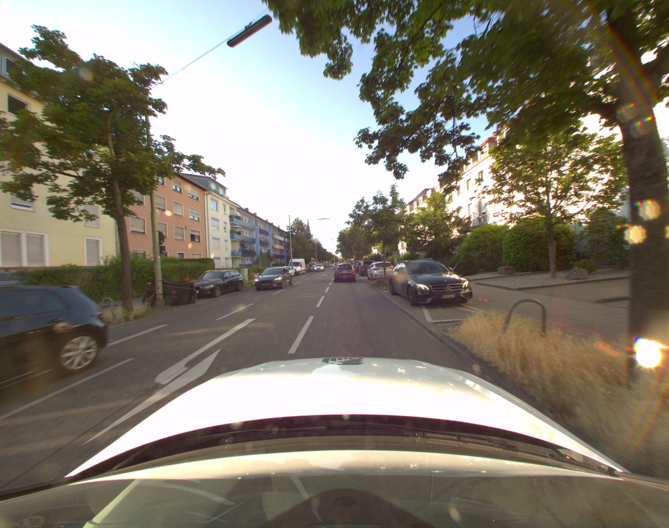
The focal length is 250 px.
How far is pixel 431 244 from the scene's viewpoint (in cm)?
2437

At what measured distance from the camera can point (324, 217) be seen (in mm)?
36488

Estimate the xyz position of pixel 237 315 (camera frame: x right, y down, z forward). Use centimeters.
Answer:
(-318, 165, 782)

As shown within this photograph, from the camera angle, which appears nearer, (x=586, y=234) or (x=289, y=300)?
(x=289, y=300)

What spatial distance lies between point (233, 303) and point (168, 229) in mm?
22001

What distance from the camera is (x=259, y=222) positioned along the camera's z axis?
60.1 metres

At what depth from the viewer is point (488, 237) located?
722 inches

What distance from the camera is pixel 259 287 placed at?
16.7 m

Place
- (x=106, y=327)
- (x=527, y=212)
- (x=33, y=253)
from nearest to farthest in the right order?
1. (x=106, y=327)
2. (x=527, y=212)
3. (x=33, y=253)

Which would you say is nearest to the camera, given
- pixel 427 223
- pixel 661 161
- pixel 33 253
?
pixel 661 161

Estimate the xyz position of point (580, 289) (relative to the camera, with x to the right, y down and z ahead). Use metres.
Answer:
(8.36, 0.94, 8.67)

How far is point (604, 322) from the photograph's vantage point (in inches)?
197

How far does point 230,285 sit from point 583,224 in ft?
62.4

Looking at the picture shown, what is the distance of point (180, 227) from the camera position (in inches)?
1149

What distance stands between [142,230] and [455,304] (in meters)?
27.7

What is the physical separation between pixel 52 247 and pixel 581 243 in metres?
33.2

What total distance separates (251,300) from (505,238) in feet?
54.0

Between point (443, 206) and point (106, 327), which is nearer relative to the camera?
point (106, 327)

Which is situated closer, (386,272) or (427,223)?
(386,272)

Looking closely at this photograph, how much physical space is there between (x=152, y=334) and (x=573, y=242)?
20312 mm

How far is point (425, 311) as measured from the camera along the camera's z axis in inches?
278

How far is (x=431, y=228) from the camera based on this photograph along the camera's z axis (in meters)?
24.0

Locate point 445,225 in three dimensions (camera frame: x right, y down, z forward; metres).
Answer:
(9.84, -3.35, 23.06)
